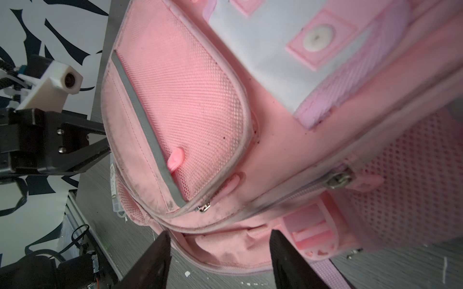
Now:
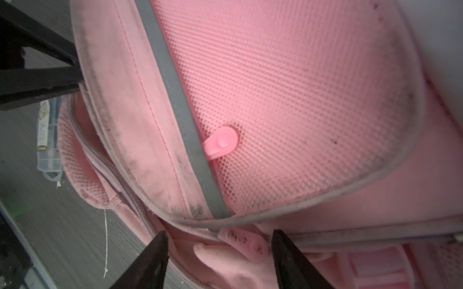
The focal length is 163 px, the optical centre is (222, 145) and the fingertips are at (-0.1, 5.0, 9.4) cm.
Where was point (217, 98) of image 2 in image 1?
[172, 132]
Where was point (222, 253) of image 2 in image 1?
[211, 239]
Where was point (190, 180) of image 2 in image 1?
[163, 186]
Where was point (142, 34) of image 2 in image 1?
[132, 110]
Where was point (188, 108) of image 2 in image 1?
[158, 143]
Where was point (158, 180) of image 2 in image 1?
[150, 193]
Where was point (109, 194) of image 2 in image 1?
[143, 214]
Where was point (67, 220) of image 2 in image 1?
[133, 243]
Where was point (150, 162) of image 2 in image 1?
[145, 182]
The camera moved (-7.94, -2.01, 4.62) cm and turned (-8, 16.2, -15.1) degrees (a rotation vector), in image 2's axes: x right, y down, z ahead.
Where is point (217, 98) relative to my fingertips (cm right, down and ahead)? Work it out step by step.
In image 1: (172, 132)
Lens distortion: small
With the camera's turn undone = (172, 132) rotated by (8, -16.2, 15.1) degrees = (123, 84)
Parallax in x = 123 − 217 = -94 px
Pixels from centre = 123 − 222 = -99 px
Depth = (focal length × move right − pixels from centre × move ahead) ÷ parallax = (163 × (-7.94) − (-99) × 4.62) ÷ (-94) = (-1294.22 − (-457.38)) ÷ (-94) = -836.84 ÷ (-94) = 8.9 cm
Right of the camera ≈ -0.2 cm
Down from the camera ≈ -2.4 cm
Offset = (right, down, depth) − fingertips = (-0.2, -2.4, 8.9) − (-0.1, 5.0, 9.4) = (-0.1, -7.4, -0.5) cm
If I closed now, would that point be between the fingertips? no
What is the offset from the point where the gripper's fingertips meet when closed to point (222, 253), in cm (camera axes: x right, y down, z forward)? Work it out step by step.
In image 1: (211, 239)
Lens distortion: small
With the camera's turn undone = (211, 239) rotated by (8, -16.2, 15.1) degrees = (143, 205)
Parallax in x = 143 − 222 = -79 px
Pixels from centre = 143 − 222 = -79 px
Depth = (focal length × move right − pixels from centre × move ahead) ÷ parallax = (163 × (-7.94) − (-79) × 4.62) ÷ (-79) = (-1294.22 − (-364.98)) ÷ (-79) = -929.24 ÷ (-79) = 11.8 cm
Right of the camera ≈ 0.1 cm
Down from the camera ≈ 7.4 cm
Offset = (right, down, depth) − fingertips = (0.1, 7.4, 11.8) − (-0.1, 5.0, 9.4) = (0.2, 2.4, 2.4) cm
If I closed now, would that point be between the fingertips? no
